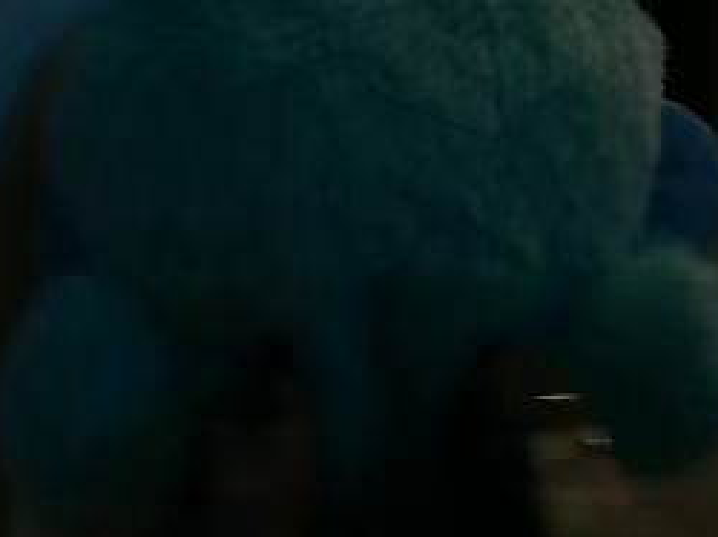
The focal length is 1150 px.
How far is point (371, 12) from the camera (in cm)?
11.2
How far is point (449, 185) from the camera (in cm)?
10.4
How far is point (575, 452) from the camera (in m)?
0.088
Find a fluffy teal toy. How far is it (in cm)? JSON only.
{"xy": [366, 136], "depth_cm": 10.5}
